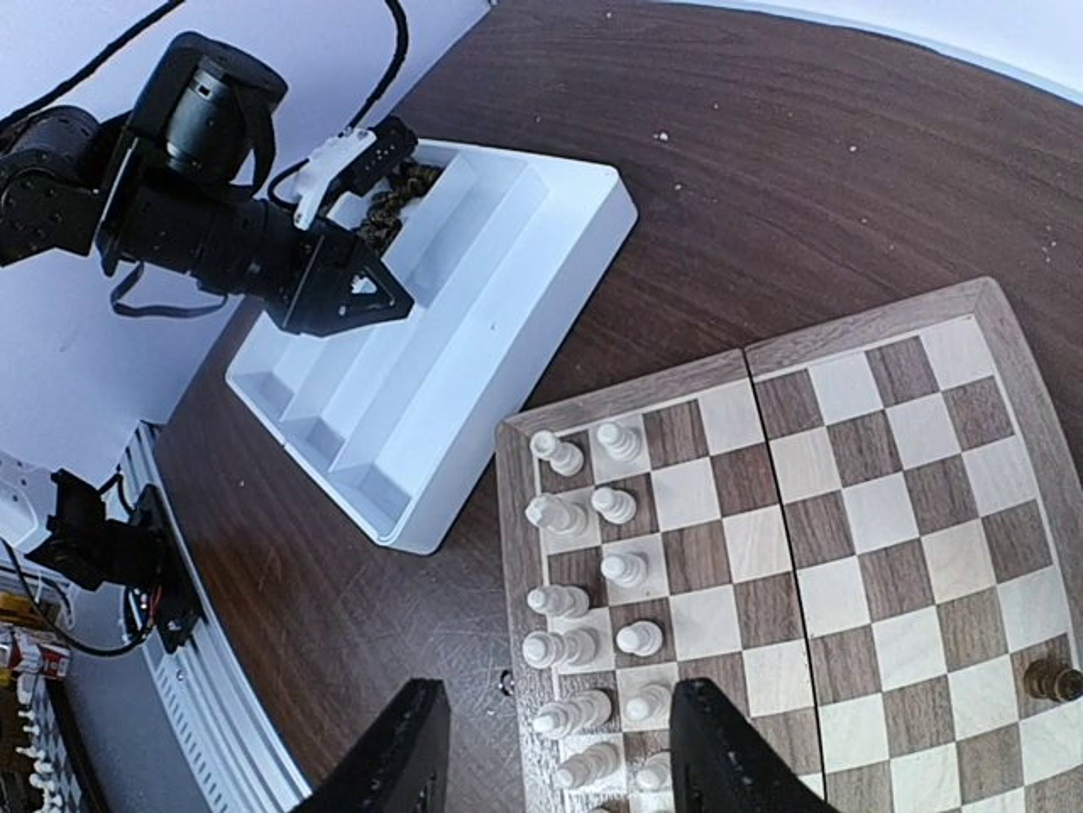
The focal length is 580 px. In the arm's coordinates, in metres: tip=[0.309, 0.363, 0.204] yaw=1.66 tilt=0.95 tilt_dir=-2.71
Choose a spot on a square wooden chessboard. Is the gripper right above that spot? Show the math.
Square wooden chessboard: pixel (855, 525)
Spot straight below the gripper: (731, 675)
Offset right in the picture ≈ 0.065 m
Offset up in the picture ≈ 0.057 m
Picture right, in the arm's axes = (cos(yaw), sin(yaw)) = (cos(1.66), sin(1.66)) = (-0.089, 0.996)
Picture up, in the arm's axes = (-sin(yaw), cos(yaw)) = (-0.996, -0.089)
Move = offset right × picture right + offset up × picture up = 0.065 × (-0.089, 0.996) + 0.057 × (-0.996, -0.089) = (-0.063, 0.060) m
New position = tip + move = (0.309, 0.363) + (-0.063, 0.060) = (0.246, 0.423) m
Length of the move = √((-0.063)² + 0.060²) = 0.087 m
Lined up (within 0.02 m)? 0.087 ≥ 0.02, so no
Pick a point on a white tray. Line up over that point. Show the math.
White tray: pixel (384, 410)
Spot straight below the gripper: (731, 675)
Offset right in the picture ≈ -0.204 m
Offset up in the picture ≈ 0.174 m
Picture right, in the arm's axes = (cos(yaw), sin(yaw)) = (cos(1.66), sin(1.66)) = (-0.089, 0.996)
Picture up, in the arm's axes = (-sin(yaw), cos(yaw)) = (-0.996, -0.089)
Move = offset right × picture right + offset up × picture up = -0.204 × (-0.089, 0.996) + 0.174 × (-0.996, -0.089) = (-0.155, -0.219) m
New position = tip + move = (0.309, 0.363) + (-0.155, -0.219) = (0.154, 0.144) m
Length of the move = √((-0.155)² + (-0.219)²) = 0.268 m
Lined up already (within 0.02 m)? 0.268 ≥ 0.02, so no
